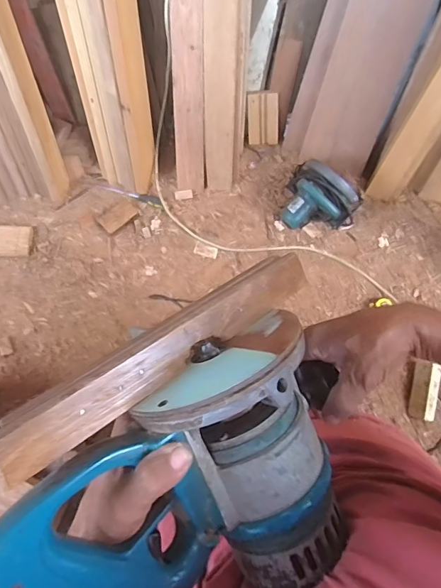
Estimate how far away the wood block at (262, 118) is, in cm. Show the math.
Edge pixels: (262, 90), (262, 145)
Actual size ≈ 19.8 cm
Size in the image = 145 - 90 = 55 px
Focal length ≈ 440 px
Distance = focal length × actual size / size in the image = 440 × 19.8 / 55 = 158.4 cm
